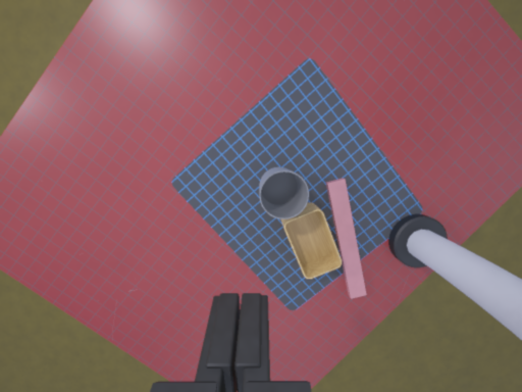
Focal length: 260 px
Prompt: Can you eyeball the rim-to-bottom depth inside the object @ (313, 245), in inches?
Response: about 1.9 inches

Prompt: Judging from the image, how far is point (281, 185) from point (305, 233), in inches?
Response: about 3.6 inches

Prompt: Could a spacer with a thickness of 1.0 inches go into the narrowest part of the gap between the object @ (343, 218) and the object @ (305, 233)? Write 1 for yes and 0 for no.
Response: 0

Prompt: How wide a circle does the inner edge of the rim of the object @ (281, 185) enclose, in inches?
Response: about 2.5 inches

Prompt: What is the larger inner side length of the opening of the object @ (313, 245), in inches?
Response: about 3.8 inches

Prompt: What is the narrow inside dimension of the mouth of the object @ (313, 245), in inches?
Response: about 2.3 inches

